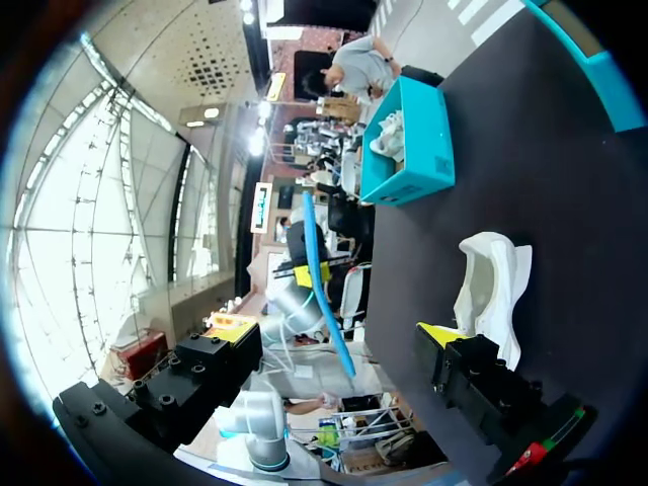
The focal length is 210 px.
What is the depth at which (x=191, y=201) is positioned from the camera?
5185mm

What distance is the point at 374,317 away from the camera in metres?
0.931

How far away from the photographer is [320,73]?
1166 millimetres

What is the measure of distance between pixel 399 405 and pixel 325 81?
120.77 inches

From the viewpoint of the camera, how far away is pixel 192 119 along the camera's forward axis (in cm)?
432.4

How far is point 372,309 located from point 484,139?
2.760ft

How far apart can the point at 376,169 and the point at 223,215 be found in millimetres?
6848

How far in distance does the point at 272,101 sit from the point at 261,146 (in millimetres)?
1660

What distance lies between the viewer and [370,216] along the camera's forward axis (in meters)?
1.944

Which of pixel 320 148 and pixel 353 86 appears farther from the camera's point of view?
pixel 320 148

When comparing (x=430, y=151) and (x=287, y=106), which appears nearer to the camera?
(x=430, y=151)

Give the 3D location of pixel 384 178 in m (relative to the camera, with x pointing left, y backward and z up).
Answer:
(-0.178, -0.781, 0.273)

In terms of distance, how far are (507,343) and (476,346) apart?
0.880ft

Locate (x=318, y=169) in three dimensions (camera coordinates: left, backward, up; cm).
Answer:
(51.5, -528.6, 207.8)

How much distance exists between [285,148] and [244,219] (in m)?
2.785

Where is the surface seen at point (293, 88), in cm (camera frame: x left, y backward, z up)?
(136.3, -500.6, 485.7)

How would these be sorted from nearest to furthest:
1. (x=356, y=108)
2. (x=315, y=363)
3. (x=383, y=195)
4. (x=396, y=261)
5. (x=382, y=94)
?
1. (x=383, y=195)
2. (x=396, y=261)
3. (x=315, y=363)
4. (x=382, y=94)
5. (x=356, y=108)

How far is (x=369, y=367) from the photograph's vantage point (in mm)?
988

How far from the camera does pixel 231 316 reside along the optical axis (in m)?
4.848

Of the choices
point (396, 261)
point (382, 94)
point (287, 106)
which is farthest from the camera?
point (287, 106)

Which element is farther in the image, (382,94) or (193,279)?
(193,279)

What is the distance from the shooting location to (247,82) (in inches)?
187.89

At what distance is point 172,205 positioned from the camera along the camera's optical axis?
459.9cm
